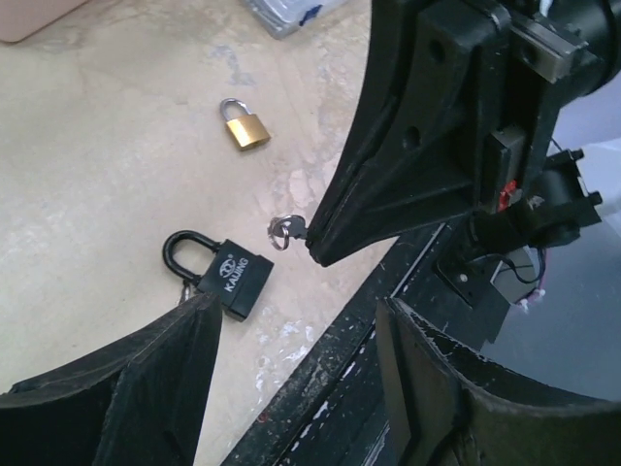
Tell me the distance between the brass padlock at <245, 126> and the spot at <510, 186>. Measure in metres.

Approx. 0.301 meters

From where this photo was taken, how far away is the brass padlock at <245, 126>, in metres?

Approx. 0.419 meters

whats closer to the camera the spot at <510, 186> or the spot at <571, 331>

The spot at <510, 186>

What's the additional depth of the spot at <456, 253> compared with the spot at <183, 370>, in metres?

Approx. 0.386 meters

